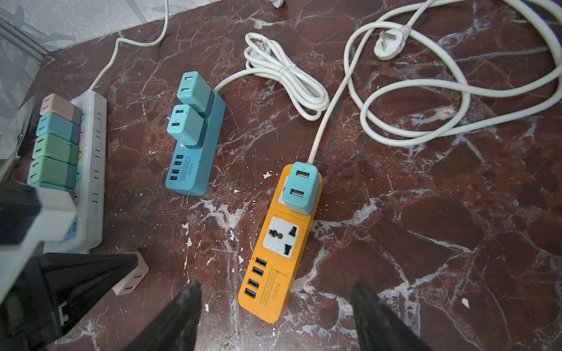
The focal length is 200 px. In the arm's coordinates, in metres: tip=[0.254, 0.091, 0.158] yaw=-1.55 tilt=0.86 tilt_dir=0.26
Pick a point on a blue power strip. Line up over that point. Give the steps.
Blue power strip: at (192, 161)
Where the gripper would land: (309, 272)
Gap right in the image ~ -0.157 m
Gap up in the image ~ 0.135 m
Image right, in the arm's axes = (cos(yaw), sin(yaw)) = (cos(-1.55), sin(-1.55)) = (0.021, -1.000)
Image up, in the arm's axes = (-sin(yaw), cos(yaw)) = (1.000, 0.021)
Move = gap right * image right + gap up * image up = -0.157 * (0.021, -1.000) + 0.135 * (1.000, 0.021) = (0.132, 0.160) m
Target = tip + move = (0.254, 0.091) + (0.132, 0.160) = (0.386, 0.251) m
Length of the move = sqrt(0.132**2 + 0.160**2) = 0.207 m
Lined up before the move (within 0.02 m)? 0.207 >= 0.02, so no
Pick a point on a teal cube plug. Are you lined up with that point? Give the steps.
Teal cube plug: at (186, 126)
Where the gripper would land: (309, 272)
Gap right in the image ~ -0.140 m
Gap up in the image ~ 0.161 m
Image right, in the arm's axes = (cos(yaw), sin(yaw)) = (cos(-1.55), sin(-1.55)) = (0.021, -1.000)
Image up, in the arm's axes = (-sin(yaw), cos(yaw)) = (1.000, 0.021)
Move = gap right * image right + gap up * image up = -0.140 * (0.021, -1.000) + 0.161 * (1.000, 0.021) = (0.158, 0.143) m
Target = tip + move = (0.254, 0.091) + (0.158, 0.143) = (0.412, 0.234) m
Length of the move = sqrt(0.158**2 + 0.143**2) = 0.213 m
Lined up (within 0.02 m)? 0.213 >= 0.02, so no
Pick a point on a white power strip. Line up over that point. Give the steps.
White power strip: at (82, 238)
Where the gripper would land: (309, 272)
Gap right in the image ~ -0.331 m
Gap up in the image ~ 0.038 m
Image right, in the arm's axes = (cos(yaw), sin(yaw)) = (cos(-1.55), sin(-1.55)) = (0.021, -1.000)
Image up, in the arm's axes = (-sin(yaw), cos(yaw)) = (1.000, 0.021)
Move = gap right * image right + gap up * image up = -0.331 * (0.021, -1.000) + 0.038 * (1.000, 0.021) = (0.031, 0.332) m
Target = tip + move = (0.254, 0.091) + (0.031, 0.332) = (0.285, 0.423) m
Length of the move = sqrt(0.031**2 + 0.332**2) = 0.333 m
Lined up before the move (within 0.02 m)? 0.333 >= 0.02, so no
